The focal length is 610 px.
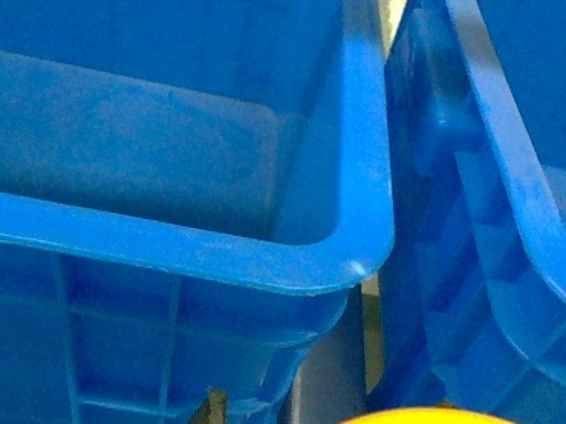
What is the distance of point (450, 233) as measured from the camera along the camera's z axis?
0.24 metres

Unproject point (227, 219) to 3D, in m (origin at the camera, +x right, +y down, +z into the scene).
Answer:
(-0.035, 0.005, 0.384)

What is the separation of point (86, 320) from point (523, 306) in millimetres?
123

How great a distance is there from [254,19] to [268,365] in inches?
11.89

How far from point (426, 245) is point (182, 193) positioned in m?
0.18

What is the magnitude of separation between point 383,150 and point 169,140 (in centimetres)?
26.1

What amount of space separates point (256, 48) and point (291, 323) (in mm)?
311

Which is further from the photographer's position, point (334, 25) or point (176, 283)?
point (334, 25)

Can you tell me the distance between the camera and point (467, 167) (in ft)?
0.77

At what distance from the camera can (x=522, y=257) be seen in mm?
182

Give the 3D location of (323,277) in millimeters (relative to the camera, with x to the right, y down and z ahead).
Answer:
(9, 16, 144)

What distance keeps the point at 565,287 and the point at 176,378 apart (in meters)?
0.11

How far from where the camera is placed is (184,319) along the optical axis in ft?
0.52

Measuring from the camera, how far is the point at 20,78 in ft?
1.45

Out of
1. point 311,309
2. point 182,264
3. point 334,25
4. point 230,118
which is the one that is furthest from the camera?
point 230,118

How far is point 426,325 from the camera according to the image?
0.804ft

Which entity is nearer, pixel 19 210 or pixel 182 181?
pixel 19 210

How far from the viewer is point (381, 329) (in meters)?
0.34

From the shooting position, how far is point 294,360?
0.585 feet

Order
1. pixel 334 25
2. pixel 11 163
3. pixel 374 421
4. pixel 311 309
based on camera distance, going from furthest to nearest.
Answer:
1. pixel 11 163
2. pixel 334 25
3. pixel 311 309
4. pixel 374 421

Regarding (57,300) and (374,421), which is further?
(57,300)

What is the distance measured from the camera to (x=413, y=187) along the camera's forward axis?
292 millimetres

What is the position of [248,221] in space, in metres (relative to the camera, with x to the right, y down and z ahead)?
(-0.022, 0.006, 0.386)
